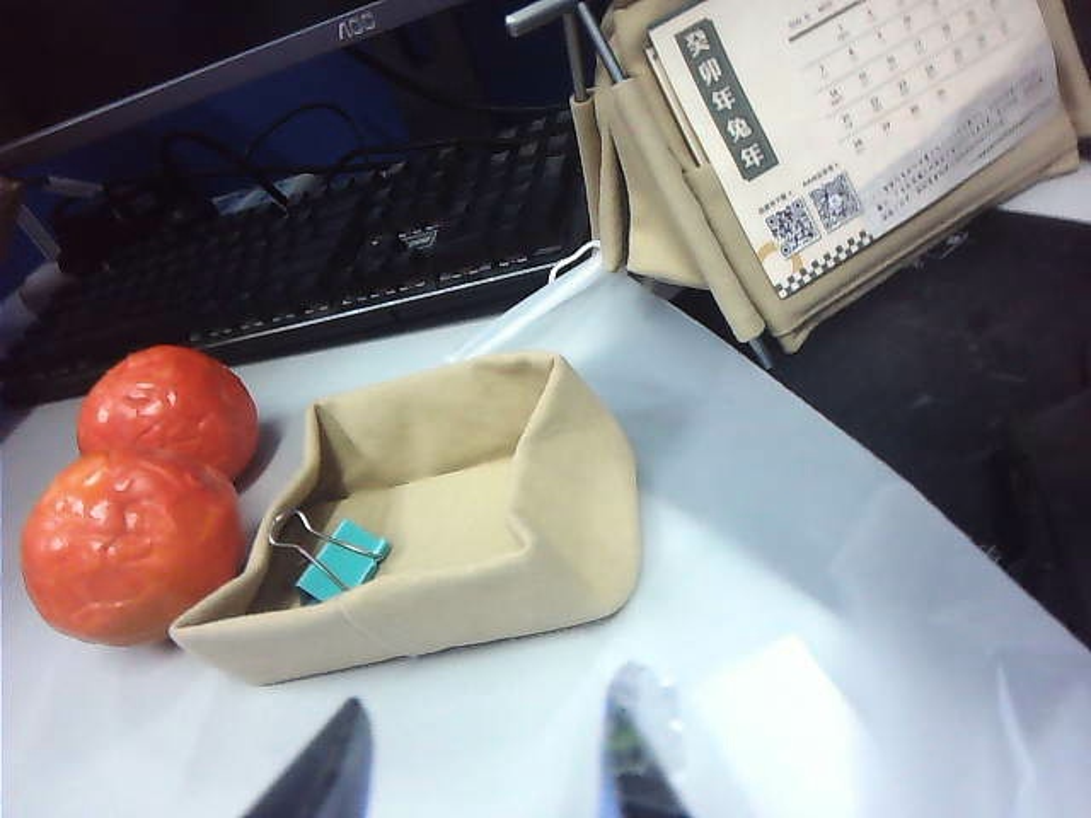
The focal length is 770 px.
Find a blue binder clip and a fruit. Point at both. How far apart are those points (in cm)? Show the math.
Blue binder clip: pixel (350, 554), depth ≈ 28.9 cm
Fruit: pixel (133, 532), depth ≈ 27.4 cm
Offset across the image ≈ 7.3 cm
Depth offset = 28.9 - 27.4 = 1.5 cm
Total distance = sqrt(offset across the image^2 + depth offset^2) = sqrt(7.3^2 + 1.5^2) = 7.5 cm
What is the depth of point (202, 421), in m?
0.344
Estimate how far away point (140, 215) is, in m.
0.622
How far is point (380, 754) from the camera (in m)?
0.237
